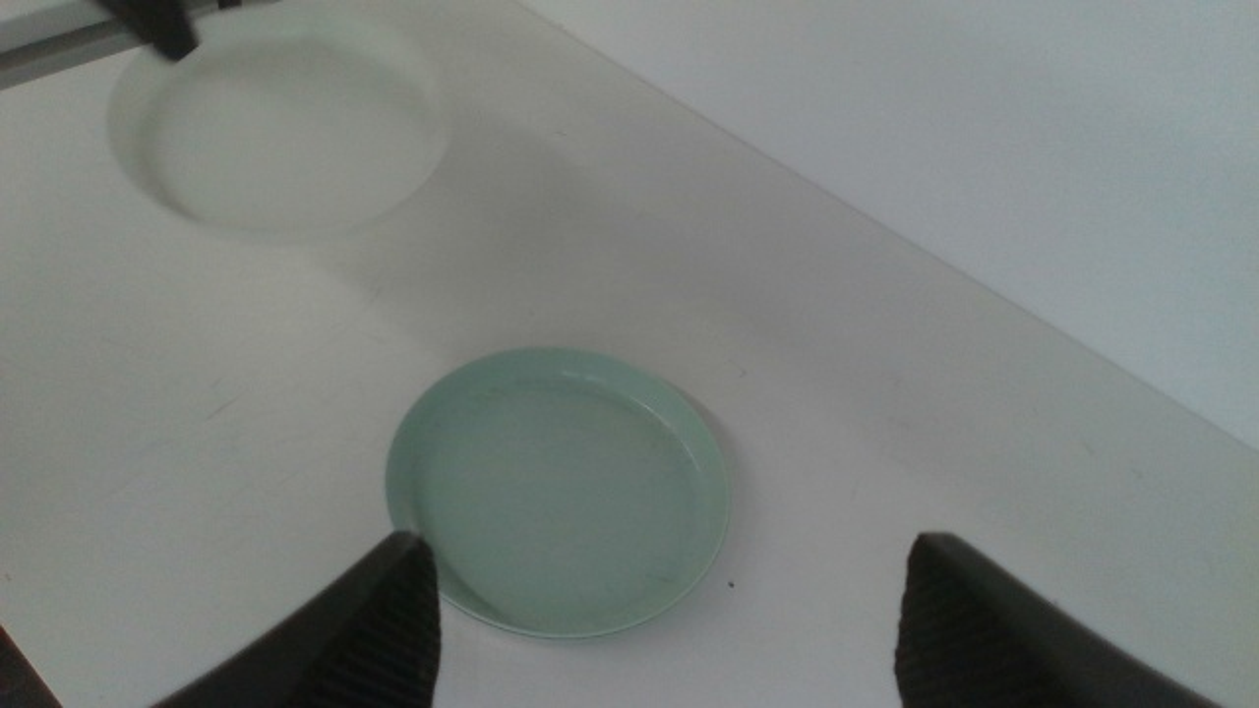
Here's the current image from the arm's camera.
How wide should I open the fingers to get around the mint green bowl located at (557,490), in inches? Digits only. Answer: 7.4
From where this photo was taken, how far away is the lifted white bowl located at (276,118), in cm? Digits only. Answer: 61.5
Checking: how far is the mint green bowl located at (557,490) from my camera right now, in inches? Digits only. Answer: 19.7
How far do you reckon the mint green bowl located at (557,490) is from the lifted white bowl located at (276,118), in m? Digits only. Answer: 0.333
